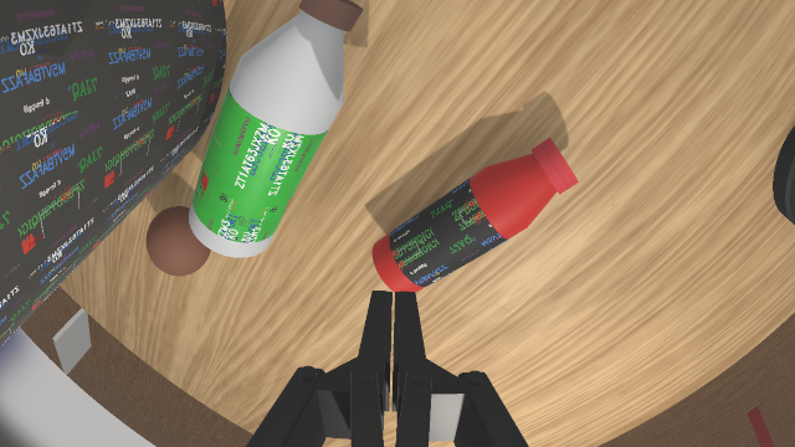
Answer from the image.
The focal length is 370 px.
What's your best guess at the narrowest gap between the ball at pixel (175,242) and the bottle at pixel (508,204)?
Roughly 13 cm.
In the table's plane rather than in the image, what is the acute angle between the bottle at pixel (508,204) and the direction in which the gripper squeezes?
Roughly 43 degrees.
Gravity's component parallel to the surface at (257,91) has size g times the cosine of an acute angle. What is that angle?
Roughly 84 degrees.
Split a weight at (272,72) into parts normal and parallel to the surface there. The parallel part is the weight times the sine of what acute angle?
Roughly 29 degrees.
